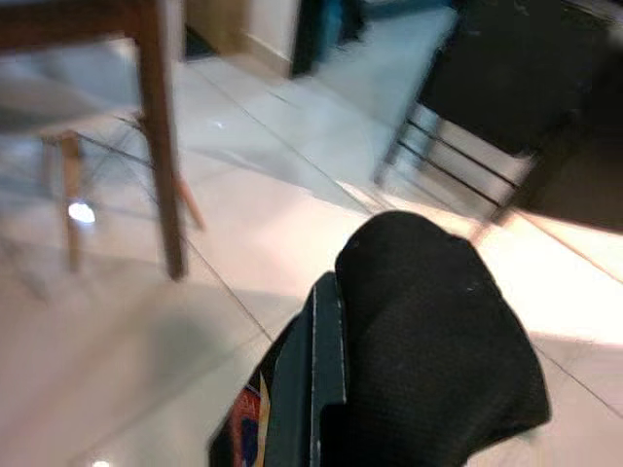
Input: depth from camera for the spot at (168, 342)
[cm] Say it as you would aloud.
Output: Ninety-one centimetres.
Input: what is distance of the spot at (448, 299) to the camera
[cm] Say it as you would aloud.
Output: Eight centimetres.
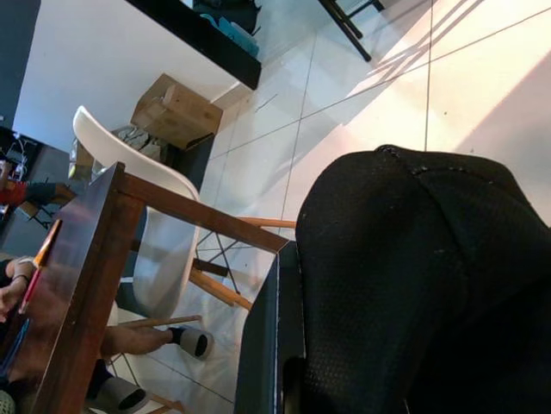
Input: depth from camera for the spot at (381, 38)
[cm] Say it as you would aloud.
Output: One hundred twenty-five centimetres.
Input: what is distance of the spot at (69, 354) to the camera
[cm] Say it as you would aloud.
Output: Fifty-five centimetres.
